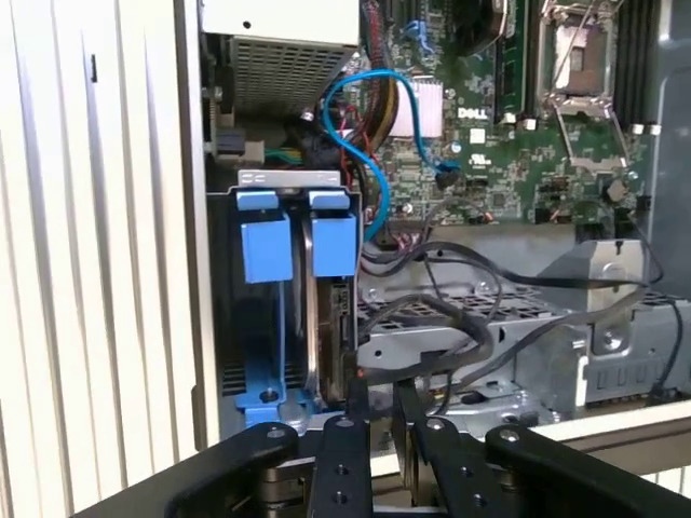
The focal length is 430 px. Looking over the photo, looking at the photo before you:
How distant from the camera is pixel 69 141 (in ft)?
0.96

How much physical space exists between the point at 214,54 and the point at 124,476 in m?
0.32

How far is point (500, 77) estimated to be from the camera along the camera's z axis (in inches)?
13.62

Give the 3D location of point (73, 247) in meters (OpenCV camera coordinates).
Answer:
(-0.193, -0.012, 0.302)

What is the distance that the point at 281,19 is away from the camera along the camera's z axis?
0.17m

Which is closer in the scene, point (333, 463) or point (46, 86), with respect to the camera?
point (333, 463)

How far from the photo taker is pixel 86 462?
0.32 metres

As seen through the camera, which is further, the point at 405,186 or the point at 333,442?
the point at 405,186

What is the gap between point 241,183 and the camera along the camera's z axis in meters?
0.18

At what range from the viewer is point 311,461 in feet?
0.33

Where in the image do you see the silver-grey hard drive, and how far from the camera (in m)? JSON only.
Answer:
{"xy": [326, 324], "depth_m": 0.201}

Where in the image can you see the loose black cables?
[472, 325]

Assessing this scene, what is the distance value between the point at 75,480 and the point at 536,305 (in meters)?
0.37

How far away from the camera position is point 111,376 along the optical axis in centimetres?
31.7

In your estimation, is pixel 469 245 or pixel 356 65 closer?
pixel 356 65

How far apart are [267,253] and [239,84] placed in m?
0.10

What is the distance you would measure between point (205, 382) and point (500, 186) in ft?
0.96

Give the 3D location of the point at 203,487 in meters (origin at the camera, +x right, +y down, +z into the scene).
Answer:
(-0.028, 0.045, 0.085)

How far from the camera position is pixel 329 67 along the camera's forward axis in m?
0.20
